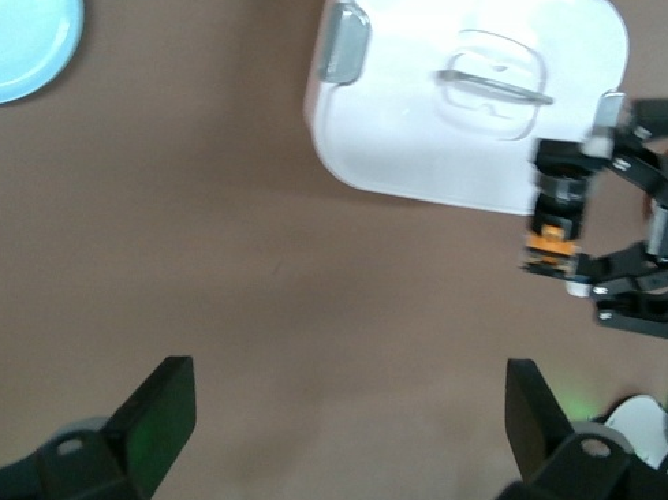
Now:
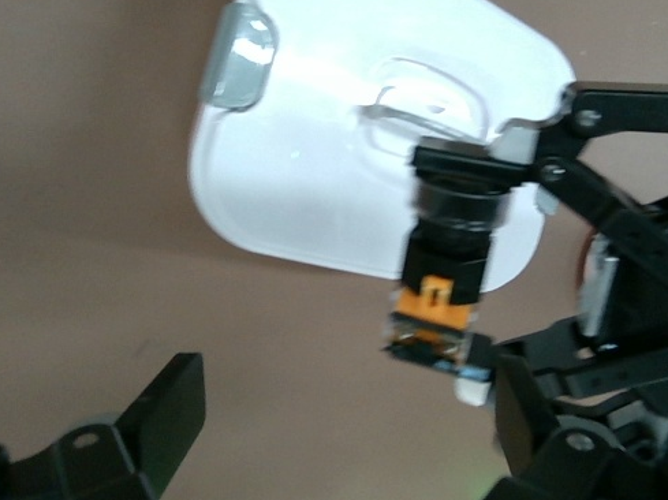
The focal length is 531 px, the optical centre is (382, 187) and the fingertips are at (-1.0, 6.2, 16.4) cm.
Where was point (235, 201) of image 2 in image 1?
[348, 154]
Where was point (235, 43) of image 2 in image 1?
[340, 34]
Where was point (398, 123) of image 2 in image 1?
[467, 83]
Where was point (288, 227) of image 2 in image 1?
[389, 170]
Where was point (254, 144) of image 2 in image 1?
[359, 109]
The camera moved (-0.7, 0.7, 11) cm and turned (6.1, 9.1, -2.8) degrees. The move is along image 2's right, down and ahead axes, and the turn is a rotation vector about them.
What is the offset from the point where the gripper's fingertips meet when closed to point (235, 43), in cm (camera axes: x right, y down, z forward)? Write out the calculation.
Same point in image 1: (340, 34)
Lens distortion: small
Corrected for the turn = (340, 34) rotated by (-6.1, -9.1, 2.8) degrees = (262, 87)
Shift in y = 87 - 43 = 44 px
Pixels from centre = 87 - 187 = -100 px
Depth = (focal length * move down - pixels from centre * move ahead) / shift = (531 * 0.7 - (-100) * 11) / 44 = (371.7 - (-1100)) / 44 = 1471.7 / 44 = 33.4 cm
Right of the camera = (x - centre x) * depth / focal length = (235 - 382) * 33.4 / 531 = -9.2 cm
Down from the camera = (y - centre y) * depth / focal length = (43 - 187) * 33.4 / 531 = -9.1 cm
Offset = (right, down, depth) - fingertips = (-9.2, -9.1, 33.4) - (-1.0, 6.2, 16.4) = (-8.2, -15.3, 17.0) cm
If I closed now, would that point be between the fingertips? no
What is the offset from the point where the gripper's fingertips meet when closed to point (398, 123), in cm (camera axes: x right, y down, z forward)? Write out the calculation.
Same point in image 1: (467, 83)
Lens distortion: small
Corrected for the turn = (467, 83) rotated by (-6.1, -9.1, 2.8) degrees = (385, 144)
Shift in y = 144 - 123 = 21 px
Pixels from centre = 144 - 187 = -43 px
Depth = (focal length * move down - pixels from centre * move ahead) / shift = (531 * 0.7 - (-43) * 11) / 21 = (371.7 - (-473)) / 21 = 844.7 / 21 = 40.2 cm
Right of the camera = (x - centre x) * depth / focal length = (398 - 382) * 40.2 / 531 = 1.2 cm
Down from the camera = (y - centre y) * depth / focal length = (123 - 187) * 40.2 / 531 = -4.8 cm
Offset = (right, down, depth) - fingertips = (1.2, -4.8, 40.2) - (-1.0, 6.2, 16.4) = (2.2, -11.0, 23.8) cm
If I closed now, would that point be between the fingertips? no
